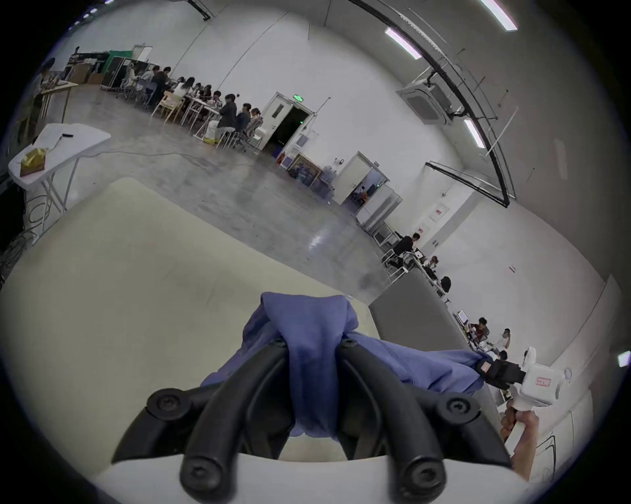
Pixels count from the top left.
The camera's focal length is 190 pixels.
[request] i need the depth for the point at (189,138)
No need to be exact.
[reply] 2.88 metres
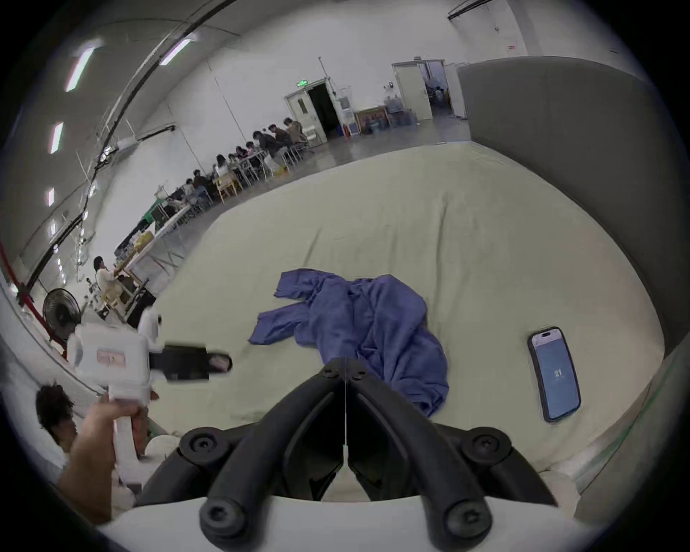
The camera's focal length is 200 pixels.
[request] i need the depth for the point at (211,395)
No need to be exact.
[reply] 0.35 metres
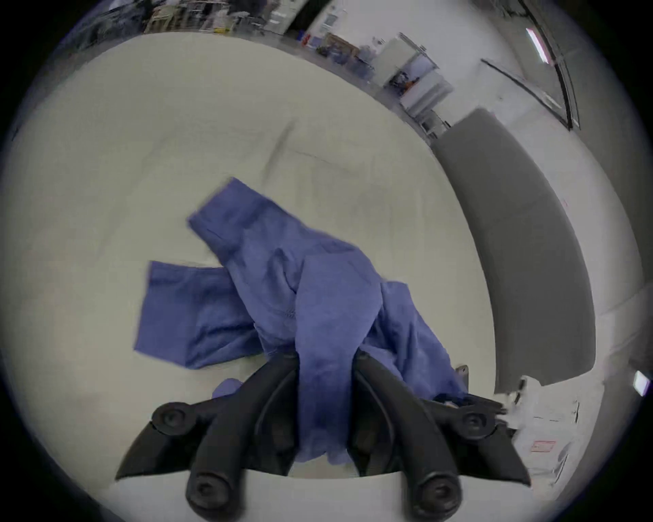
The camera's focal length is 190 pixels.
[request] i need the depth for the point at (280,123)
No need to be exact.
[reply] 0.29 metres
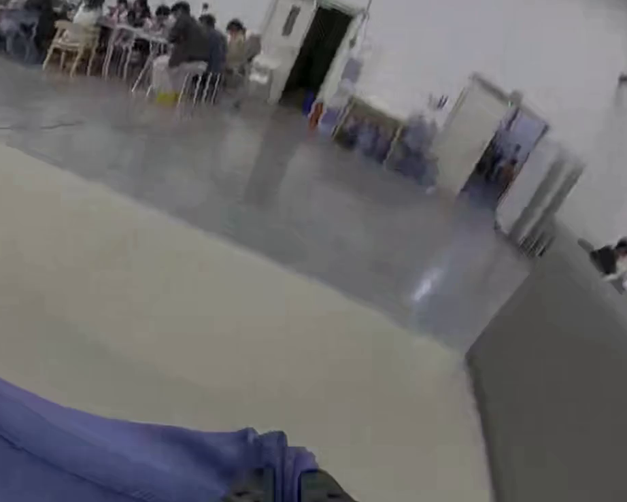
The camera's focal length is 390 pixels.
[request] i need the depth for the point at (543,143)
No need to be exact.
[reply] 6.02 metres
